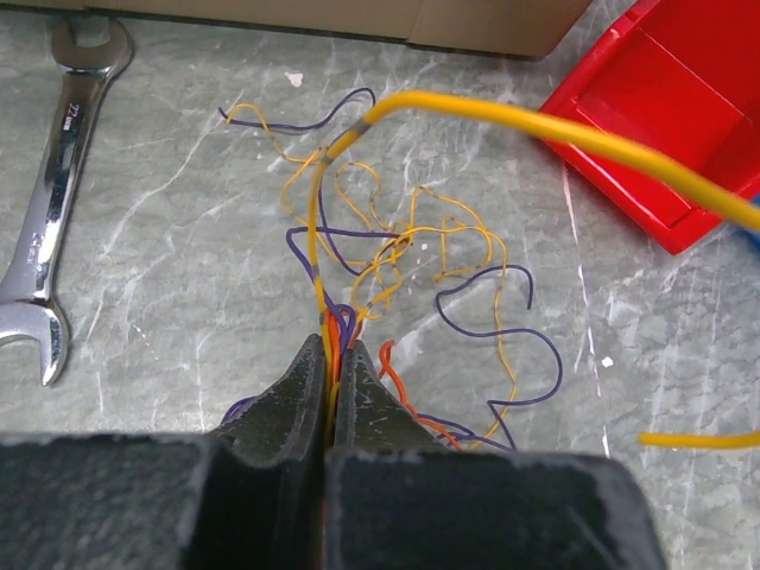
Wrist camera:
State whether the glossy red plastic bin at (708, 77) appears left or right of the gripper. right
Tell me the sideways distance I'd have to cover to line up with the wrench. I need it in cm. left by 15.9
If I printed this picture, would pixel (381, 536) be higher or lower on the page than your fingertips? lower
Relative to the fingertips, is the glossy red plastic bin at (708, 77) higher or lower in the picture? higher
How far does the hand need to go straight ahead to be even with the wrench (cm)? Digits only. 6.3
